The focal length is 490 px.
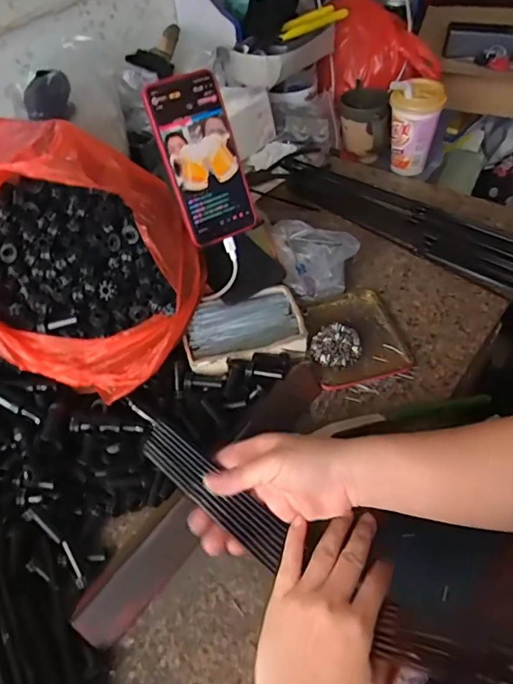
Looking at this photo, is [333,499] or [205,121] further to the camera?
[205,121]

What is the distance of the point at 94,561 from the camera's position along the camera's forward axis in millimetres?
419

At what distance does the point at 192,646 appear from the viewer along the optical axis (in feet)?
1.261

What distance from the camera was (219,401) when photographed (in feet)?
1.617

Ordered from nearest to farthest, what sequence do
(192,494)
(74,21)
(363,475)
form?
(363,475), (192,494), (74,21)

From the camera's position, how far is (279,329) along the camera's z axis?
53.9 centimetres

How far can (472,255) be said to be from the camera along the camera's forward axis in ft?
1.966

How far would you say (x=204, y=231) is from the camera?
503 millimetres

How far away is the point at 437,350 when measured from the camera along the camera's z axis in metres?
0.521

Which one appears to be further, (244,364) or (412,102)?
(412,102)

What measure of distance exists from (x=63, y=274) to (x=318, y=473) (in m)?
0.319

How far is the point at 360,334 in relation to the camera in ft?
1.798

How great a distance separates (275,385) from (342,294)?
160 mm

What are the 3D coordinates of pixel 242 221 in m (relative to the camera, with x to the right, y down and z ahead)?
(-0.015, -0.132, 0.524)

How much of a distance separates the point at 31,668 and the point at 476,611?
41.6cm

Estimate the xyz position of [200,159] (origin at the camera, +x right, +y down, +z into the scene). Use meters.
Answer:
(-0.057, -0.186, 0.482)

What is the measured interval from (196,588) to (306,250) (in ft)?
1.222

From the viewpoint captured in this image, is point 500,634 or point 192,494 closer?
point 192,494

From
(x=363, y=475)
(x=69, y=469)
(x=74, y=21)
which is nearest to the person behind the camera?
(x=363, y=475)

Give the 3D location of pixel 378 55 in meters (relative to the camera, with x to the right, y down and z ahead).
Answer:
(0.213, -0.499, 0.814)

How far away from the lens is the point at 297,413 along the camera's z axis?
1.576 feet

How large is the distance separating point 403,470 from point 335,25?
2.488 ft

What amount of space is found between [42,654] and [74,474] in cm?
13.9
